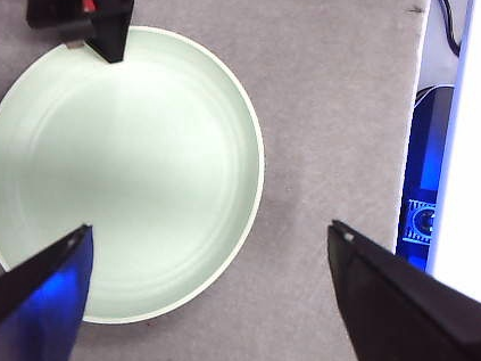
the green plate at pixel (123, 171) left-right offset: 6.2cm left
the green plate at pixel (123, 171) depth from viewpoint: 36.6cm
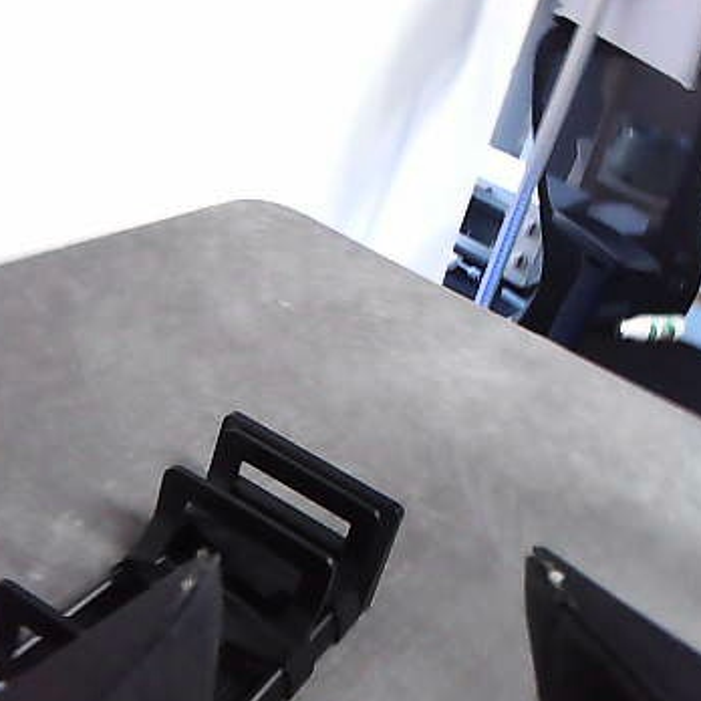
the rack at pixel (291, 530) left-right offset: 4.6cm left
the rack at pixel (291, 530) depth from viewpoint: 51.0cm
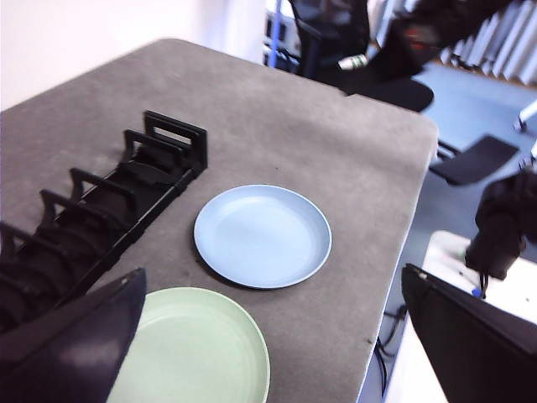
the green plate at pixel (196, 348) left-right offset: 8.9cm left
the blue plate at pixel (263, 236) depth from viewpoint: 57.5cm
